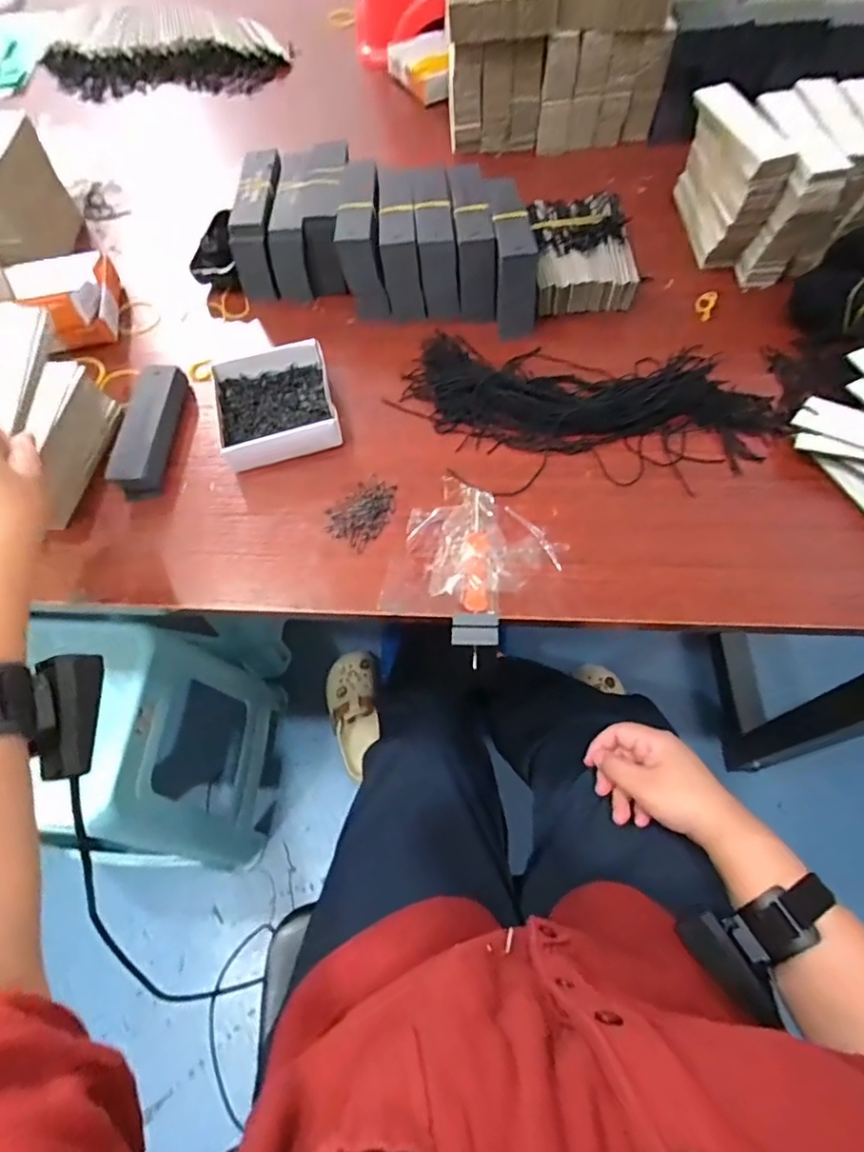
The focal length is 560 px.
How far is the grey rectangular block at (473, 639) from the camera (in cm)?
38.9
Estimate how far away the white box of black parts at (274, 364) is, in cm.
48.5
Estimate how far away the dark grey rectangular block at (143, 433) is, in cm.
47.9
